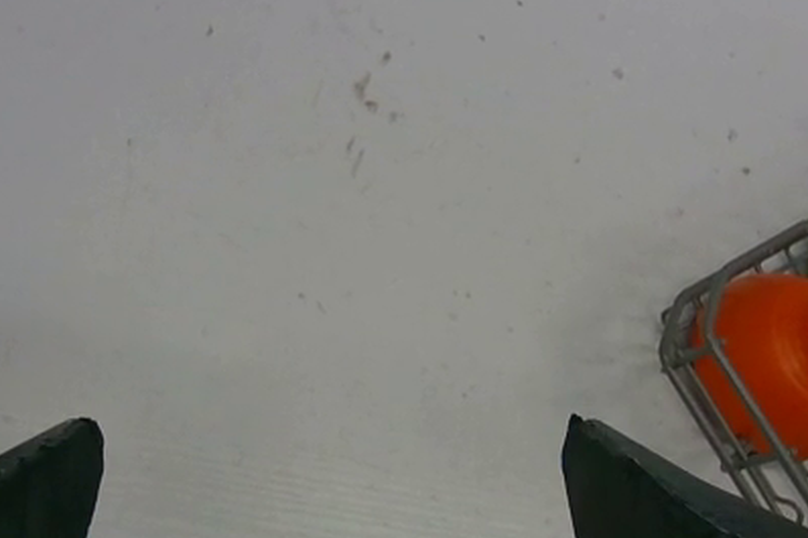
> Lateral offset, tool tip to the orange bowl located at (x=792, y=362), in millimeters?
Right 233 mm.
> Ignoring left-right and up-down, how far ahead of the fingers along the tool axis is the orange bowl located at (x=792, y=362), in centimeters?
18.7 cm.
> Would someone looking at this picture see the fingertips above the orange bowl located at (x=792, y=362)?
No.
